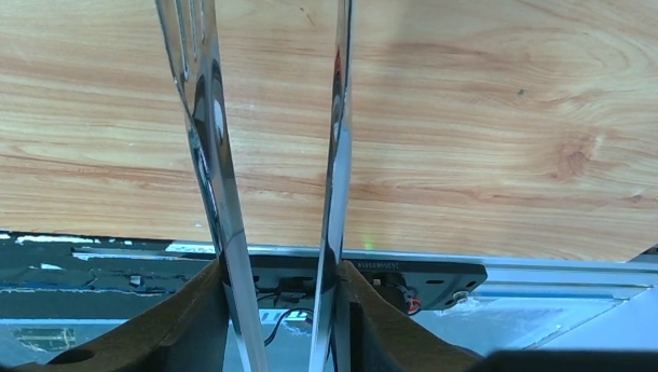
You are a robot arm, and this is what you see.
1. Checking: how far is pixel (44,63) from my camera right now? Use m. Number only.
0.179
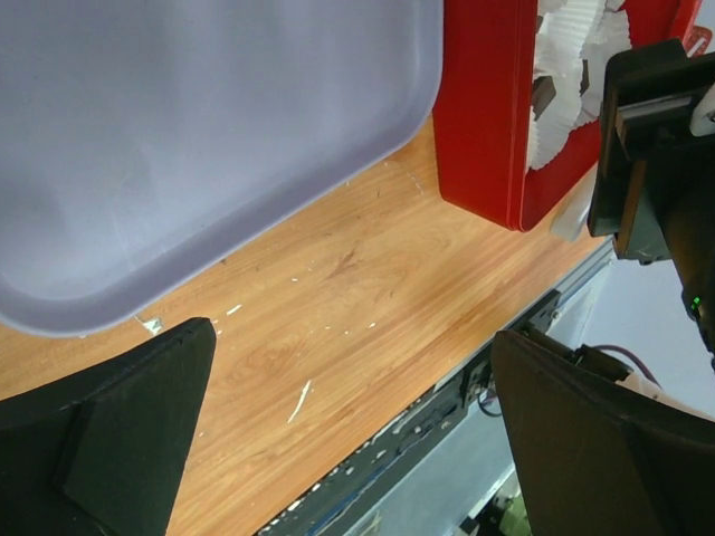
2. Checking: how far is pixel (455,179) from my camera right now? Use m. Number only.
0.307
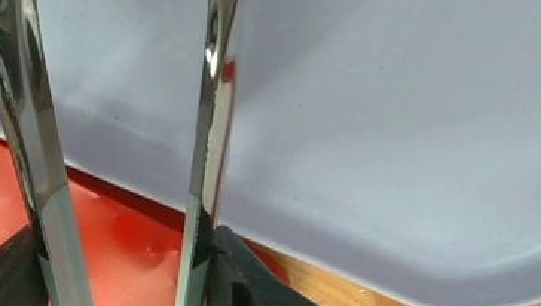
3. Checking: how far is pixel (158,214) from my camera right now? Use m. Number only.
0.183
